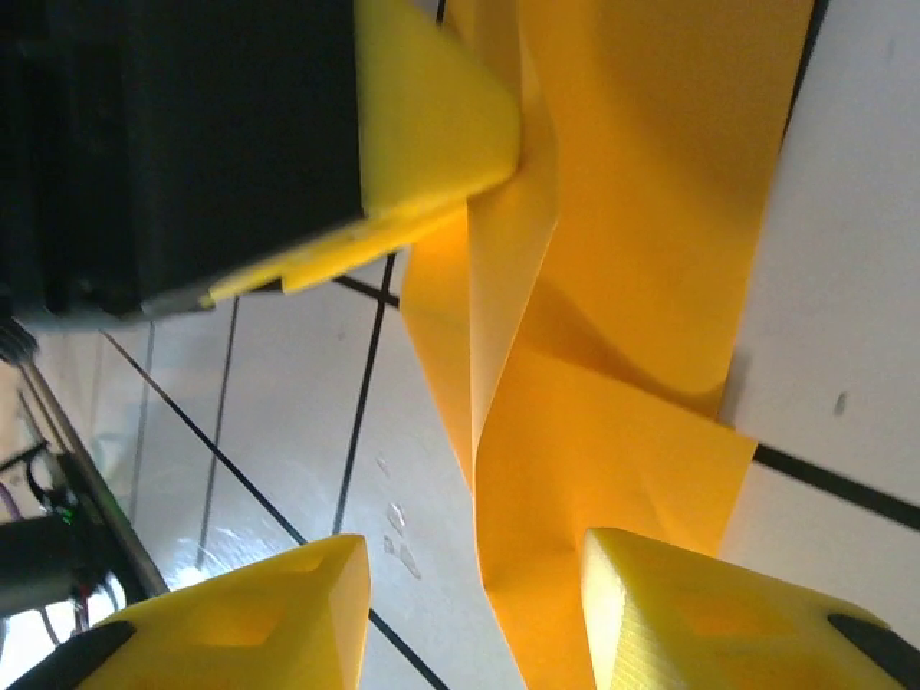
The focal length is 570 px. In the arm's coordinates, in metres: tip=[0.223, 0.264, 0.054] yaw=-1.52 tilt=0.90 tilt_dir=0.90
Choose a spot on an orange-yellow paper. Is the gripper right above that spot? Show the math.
Orange-yellow paper: pixel (572, 309)
Going straight down, the gripper lands at: (608, 516)
Error right in the picture: about -0.005 m
Error up in the picture: about 0.045 m
Picture right, in the arm's axes = (cos(yaw), sin(yaw)) = (cos(-1.52), sin(-1.52)) = (0.051, -0.999)
Picture up, in the arm's axes = (-sin(yaw), cos(yaw)) = (0.999, 0.051)
Move = error right * picture right + error up * picture up = -0.005 * (0.051, -0.999) + 0.045 * (0.999, 0.051) = (0.045, 0.007) m
Target = tip + move = (0.223, 0.264) + (0.045, 0.007) = (0.268, 0.271) m
Distance to move = sqrt(0.045^2 + 0.007^2) = 0.046 m
Lined up (within 0.02 m)? 0.046 >= 0.02, so no
